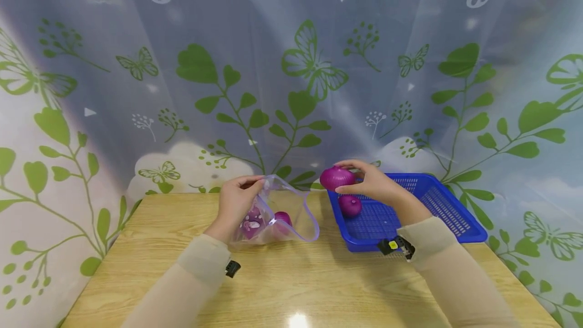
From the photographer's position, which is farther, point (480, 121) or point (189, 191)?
point (189, 191)

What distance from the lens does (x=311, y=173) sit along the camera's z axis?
2.359 feet

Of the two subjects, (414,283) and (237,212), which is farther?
(414,283)

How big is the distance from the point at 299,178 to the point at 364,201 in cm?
22.1

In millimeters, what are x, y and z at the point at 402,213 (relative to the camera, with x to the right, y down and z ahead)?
(206, 103, 427)

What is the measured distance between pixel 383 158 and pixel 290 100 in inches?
14.20

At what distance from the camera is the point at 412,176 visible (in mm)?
740

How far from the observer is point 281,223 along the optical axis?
468 millimetres

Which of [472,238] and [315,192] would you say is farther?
[315,192]

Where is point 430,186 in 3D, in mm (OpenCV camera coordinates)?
(426, 77, 705)

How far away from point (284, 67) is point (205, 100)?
0.661 feet

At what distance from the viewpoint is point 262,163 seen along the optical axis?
0.672 m

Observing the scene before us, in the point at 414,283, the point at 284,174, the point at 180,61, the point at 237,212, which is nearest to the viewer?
the point at 237,212

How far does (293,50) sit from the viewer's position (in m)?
0.447

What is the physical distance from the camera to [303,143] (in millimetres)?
616

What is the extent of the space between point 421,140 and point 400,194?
0.355m

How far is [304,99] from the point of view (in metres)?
0.508

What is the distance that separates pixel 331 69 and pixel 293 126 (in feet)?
0.546

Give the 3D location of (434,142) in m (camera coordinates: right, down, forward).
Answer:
(0.419, -0.070, 0.674)

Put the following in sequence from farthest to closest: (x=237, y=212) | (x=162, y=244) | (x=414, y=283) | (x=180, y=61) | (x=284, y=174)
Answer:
(x=284, y=174)
(x=162, y=244)
(x=414, y=283)
(x=180, y=61)
(x=237, y=212)

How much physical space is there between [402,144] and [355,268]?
16.31 inches

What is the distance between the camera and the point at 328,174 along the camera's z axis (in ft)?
1.663

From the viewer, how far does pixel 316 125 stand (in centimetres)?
56.6
